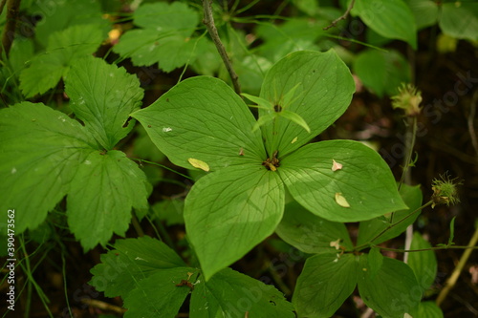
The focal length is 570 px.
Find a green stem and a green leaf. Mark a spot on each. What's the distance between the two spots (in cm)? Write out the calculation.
Green stem: pixel (391, 226), depth: about 35.7 cm
Green leaf: pixel (203, 125), depth: about 34.5 cm
Difference in the image plane: about 13.2 cm
Depth difference = 35.7 - 34.5 = 1.2 cm
Distance = sqrt(difference in the image plane^2 + depth difference^2) = sqrt(13.2^2 + 1.2^2) = 13.3 cm
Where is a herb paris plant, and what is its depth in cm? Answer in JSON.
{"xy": [253, 156], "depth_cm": 35.0}
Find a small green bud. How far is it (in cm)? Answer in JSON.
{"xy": [445, 191], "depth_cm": 33.5}
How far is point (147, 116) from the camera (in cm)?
34.1
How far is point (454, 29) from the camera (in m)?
0.518
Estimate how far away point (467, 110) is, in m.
0.549
